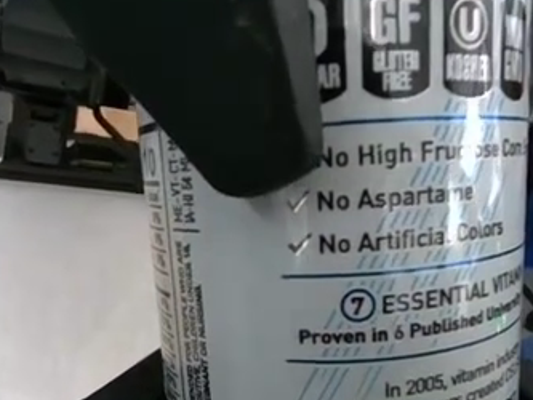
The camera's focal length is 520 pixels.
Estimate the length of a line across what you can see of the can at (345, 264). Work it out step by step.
Actual size ≈ 4.8 cm
Edges: (154, 264), (522, 264)
Size in the image = 522 - 154 = 368 px
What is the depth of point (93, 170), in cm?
52.1
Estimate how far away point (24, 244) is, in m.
0.43
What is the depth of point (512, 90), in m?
0.06
